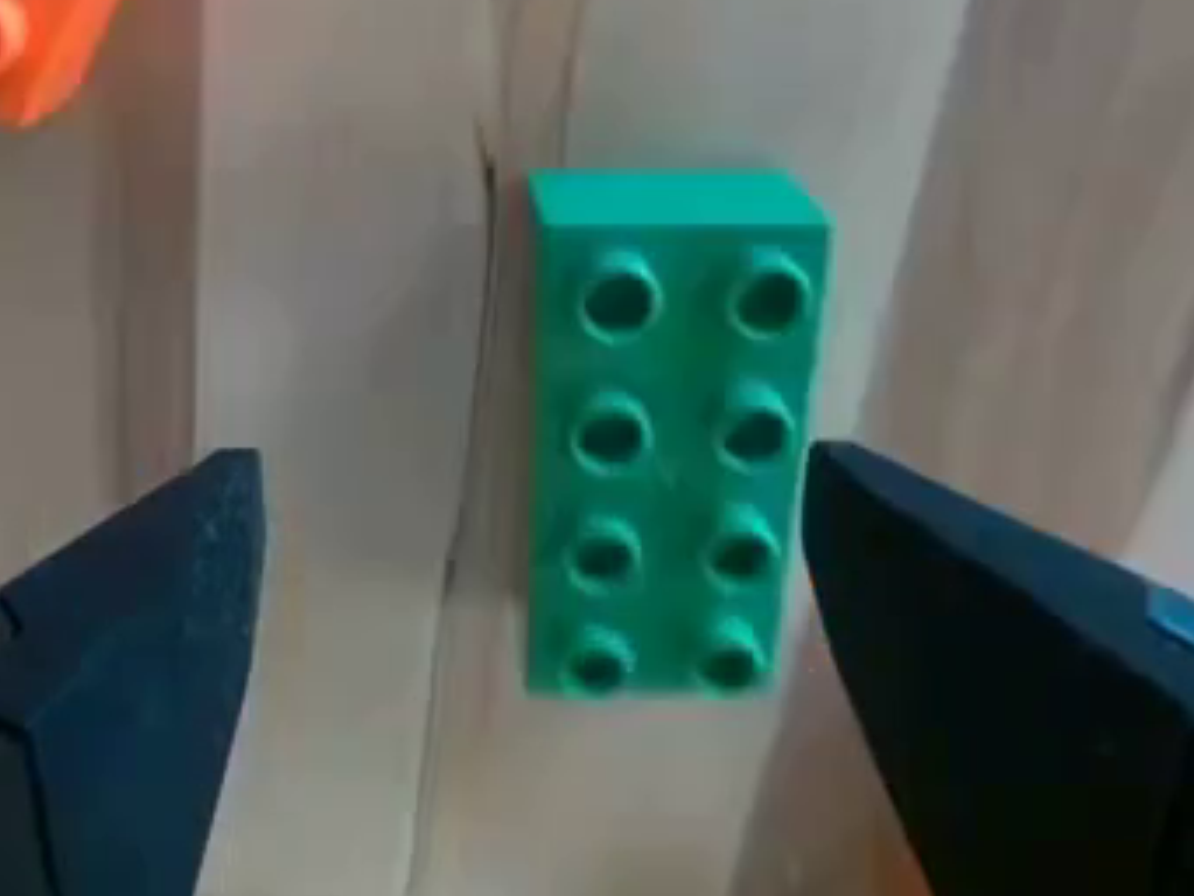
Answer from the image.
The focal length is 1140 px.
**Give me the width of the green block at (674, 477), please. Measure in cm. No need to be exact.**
Looks like 3 cm.

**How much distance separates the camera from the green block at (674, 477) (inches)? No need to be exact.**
It's about 5 in away.

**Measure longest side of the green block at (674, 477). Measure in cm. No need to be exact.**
Best guess, 7 cm.

